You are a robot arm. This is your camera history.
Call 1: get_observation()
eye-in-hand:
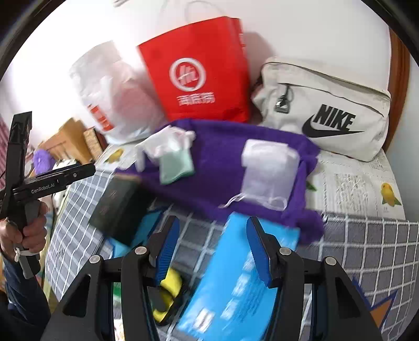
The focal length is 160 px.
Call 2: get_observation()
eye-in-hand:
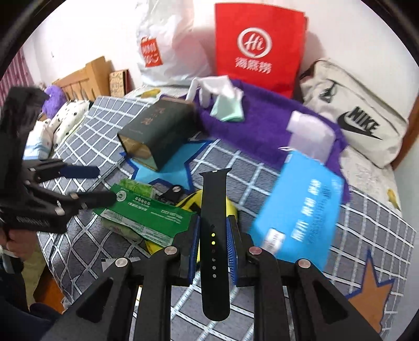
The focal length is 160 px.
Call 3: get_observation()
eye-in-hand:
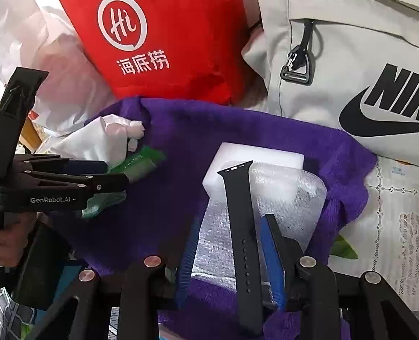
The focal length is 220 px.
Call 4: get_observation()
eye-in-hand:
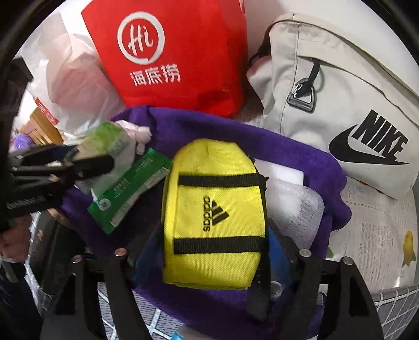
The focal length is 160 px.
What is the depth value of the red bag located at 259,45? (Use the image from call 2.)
about 28 cm
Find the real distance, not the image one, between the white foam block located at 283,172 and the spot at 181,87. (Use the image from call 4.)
about 17 cm
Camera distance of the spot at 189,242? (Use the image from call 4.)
about 9 cm
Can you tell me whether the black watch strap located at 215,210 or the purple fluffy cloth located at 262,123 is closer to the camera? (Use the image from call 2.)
the black watch strap
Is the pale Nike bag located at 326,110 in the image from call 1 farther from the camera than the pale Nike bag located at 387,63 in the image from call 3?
yes
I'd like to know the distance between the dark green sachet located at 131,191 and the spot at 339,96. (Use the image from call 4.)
about 26 cm
